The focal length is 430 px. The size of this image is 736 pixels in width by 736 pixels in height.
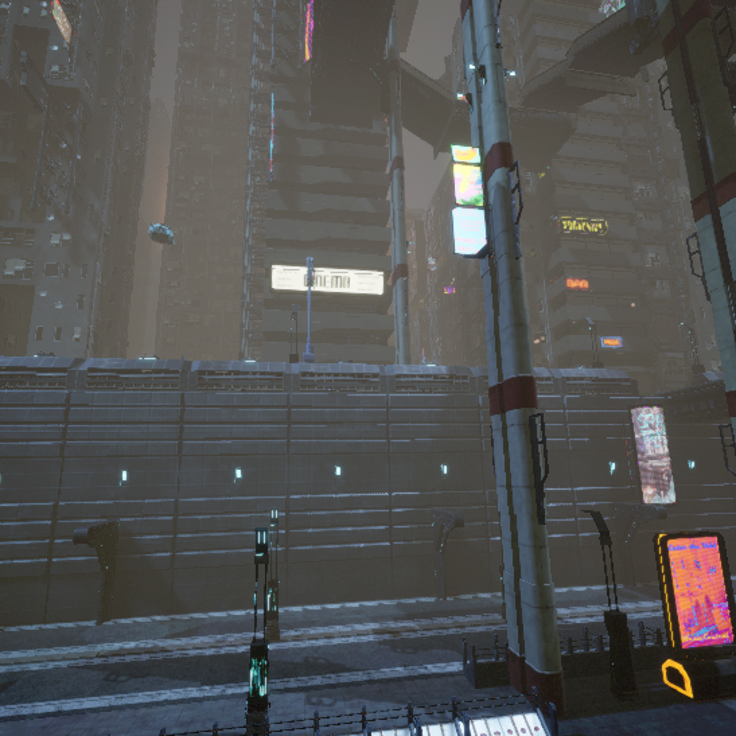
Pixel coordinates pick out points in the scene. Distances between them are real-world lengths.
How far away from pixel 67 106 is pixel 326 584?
154 ft

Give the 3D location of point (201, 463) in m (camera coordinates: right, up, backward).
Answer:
(-9.48, -5.48, -24.23)

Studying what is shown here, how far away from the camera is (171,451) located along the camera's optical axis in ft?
78.6

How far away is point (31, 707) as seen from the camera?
523 inches

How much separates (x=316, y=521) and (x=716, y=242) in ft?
77.6

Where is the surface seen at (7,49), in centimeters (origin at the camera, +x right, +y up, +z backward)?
(-3257, 2865, -4053)

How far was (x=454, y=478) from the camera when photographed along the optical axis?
2635cm

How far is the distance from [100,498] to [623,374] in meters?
34.3

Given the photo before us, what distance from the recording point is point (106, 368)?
82.0 ft

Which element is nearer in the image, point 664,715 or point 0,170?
point 664,715

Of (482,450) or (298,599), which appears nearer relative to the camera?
(298,599)

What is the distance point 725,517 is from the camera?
28.5m

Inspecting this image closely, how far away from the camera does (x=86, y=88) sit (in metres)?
42.5

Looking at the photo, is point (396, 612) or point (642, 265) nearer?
point (396, 612)

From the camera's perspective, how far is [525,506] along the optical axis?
44.3 feet

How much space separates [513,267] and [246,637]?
19237 mm

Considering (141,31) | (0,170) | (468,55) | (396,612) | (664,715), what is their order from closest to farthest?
(664,715)
(468,55)
(396,612)
(0,170)
(141,31)

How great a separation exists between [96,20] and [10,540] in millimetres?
49266

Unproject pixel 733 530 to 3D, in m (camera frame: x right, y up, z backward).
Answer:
(24.58, -11.00, -28.31)

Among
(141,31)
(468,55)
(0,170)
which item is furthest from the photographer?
(141,31)

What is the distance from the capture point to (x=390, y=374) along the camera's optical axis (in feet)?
90.4

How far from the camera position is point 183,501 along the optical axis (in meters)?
23.4

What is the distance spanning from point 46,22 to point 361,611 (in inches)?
2252
